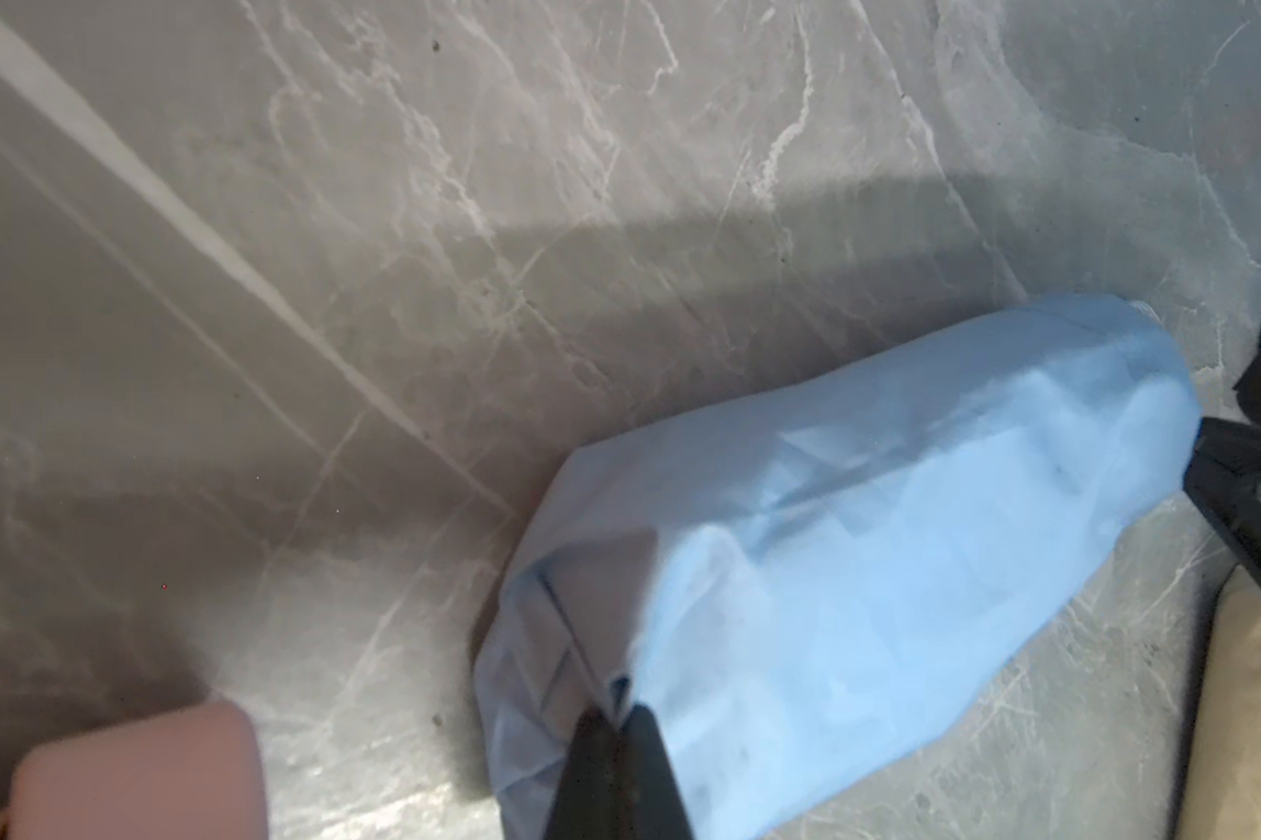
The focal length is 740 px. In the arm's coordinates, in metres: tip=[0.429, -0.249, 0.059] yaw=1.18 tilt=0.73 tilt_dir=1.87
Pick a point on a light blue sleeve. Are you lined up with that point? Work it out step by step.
Light blue sleeve: pixel (787, 568)
Going straight down, the gripper lands at: (531, 670)
Offset right in the image ~ 0.029 m
Offset up in the image ~ 0.017 m
Image right, in the arm's axes = (cos(yaw), sin(yaw)) = (cos(1.18), sin(1.18)) = (0.381, 0.925)
Image up, in the arm's axes = (-sin(yaw), cos(yaw)) = (-0.925, 0.381)
Move = offset right * image right + offset up * image up = 0.029 * (0.381, 0.925) + 0.017 * (-0.925, 0.381) = (-0.005, 0.033) m
New position = tip + move = (0.429, -0.249) + (-0.005, 0.033) = (0.424, -0.216) m
Length of the move = sqrt((-0.005)**2 + 0.033**2) = 0.033 m
Lined up (within 0.02 m)? 0.033 >= 0.02, so no
